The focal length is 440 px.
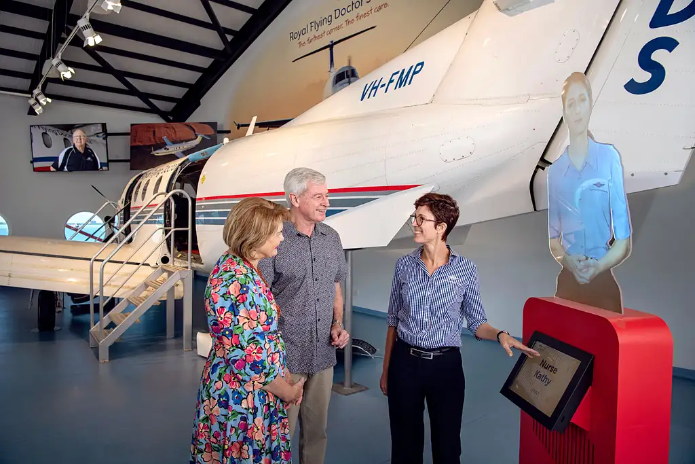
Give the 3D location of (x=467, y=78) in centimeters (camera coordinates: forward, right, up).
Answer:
(332, 91, 116)

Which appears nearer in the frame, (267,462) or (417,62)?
(267,462)

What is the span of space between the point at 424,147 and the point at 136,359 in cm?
401

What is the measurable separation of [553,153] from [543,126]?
193 mm

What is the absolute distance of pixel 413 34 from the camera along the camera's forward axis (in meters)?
6.89

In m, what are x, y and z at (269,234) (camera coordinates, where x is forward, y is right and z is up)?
(1.61, -0.29, -0.01)

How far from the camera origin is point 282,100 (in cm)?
1018

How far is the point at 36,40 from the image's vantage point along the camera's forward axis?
10648 millimetres

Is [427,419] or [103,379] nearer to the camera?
[427,419]

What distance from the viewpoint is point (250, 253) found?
1592mm

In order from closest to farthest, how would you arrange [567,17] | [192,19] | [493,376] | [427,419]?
[567,17] < [427,419] < [493,376] < [192,19]

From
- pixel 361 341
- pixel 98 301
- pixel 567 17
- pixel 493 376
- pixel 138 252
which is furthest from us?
pixel 98 301

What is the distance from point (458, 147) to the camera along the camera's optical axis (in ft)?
10.7

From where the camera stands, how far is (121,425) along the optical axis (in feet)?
10.9

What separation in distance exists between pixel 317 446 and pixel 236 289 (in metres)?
1.16

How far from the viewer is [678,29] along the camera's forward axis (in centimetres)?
228

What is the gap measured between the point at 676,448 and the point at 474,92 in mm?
2807

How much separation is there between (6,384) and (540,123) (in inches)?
203

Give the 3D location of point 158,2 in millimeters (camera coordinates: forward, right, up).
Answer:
(10109, -4363, 5295)

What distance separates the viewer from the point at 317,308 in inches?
82.4

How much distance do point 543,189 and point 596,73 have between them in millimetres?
762

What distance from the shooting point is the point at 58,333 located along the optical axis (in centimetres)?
622

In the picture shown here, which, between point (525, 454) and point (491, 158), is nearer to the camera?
point (525, 454)
